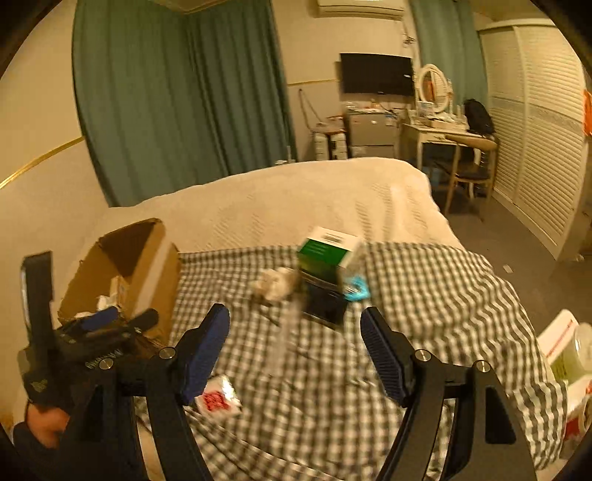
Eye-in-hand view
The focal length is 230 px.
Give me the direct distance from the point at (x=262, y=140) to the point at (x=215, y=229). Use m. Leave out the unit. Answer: 1.986
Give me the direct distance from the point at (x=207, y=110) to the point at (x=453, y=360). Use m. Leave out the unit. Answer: 2.646
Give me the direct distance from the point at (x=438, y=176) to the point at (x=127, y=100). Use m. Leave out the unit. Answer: 2.644
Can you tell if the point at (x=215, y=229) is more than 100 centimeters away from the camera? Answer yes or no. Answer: No
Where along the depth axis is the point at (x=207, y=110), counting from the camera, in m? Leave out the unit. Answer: 1.986
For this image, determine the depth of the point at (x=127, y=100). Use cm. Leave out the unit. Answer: 96.5
